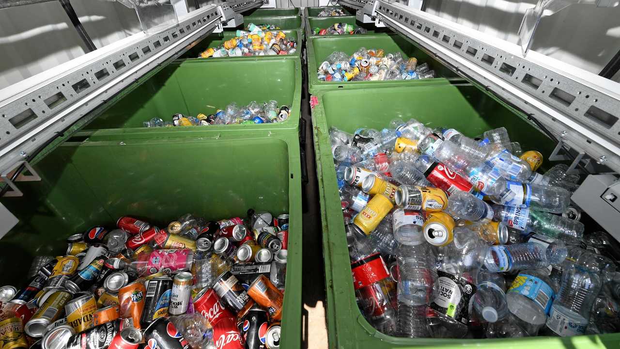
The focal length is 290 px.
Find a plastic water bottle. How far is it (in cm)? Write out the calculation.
Pixel: (538, 222)
Edges: (493, 211), (582, 232)
Size in pixels = sqrt((582 - 493)**2 + (232 - 211)**2) = 91 px
Actual size ~ 24.8 cm
Distance = focal length * actual size / size in pixels = 290 * 24.8 / 91 = 79.0 cm
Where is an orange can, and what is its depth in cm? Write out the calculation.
Pixel: (132, 302)
Edges: (133, 326), (134, 281)
Size in pixels = sqrt((134 - 133)**2 + (326 - 281)**2) = 45 px
Actual size ~ 11.6 cm
Distance = focal length * actual size / size in pixels = 290 * 11.6 / 45 = 74.8 cm
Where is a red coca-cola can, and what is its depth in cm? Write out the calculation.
Pixel: (210, 306)
Edges: (197, 293), (223, 318)
Size in pixels = sqrt((223 - 197)**2 + (318 - 293)**2) = 36 px
Actual size ~ 8.8 cm
Distance = focal length * actual size / size in pixels = 290 * 8.8 / 36 = 70.9 cm
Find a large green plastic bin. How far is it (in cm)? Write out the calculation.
Pixel: (204, 94)
Edges: (88, 116), (301, 79)
Size in pixels = sqrt((301 - 88)**2 + (116 - 79)**2) = 216 px
Actual size ~ 102.1 cm
Distance = focal length * actual size / size in pixels = 290 * 102.1 / 216 = 137.1 cm
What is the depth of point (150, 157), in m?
0.90
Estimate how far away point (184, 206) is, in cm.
103.2
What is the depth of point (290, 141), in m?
0.89
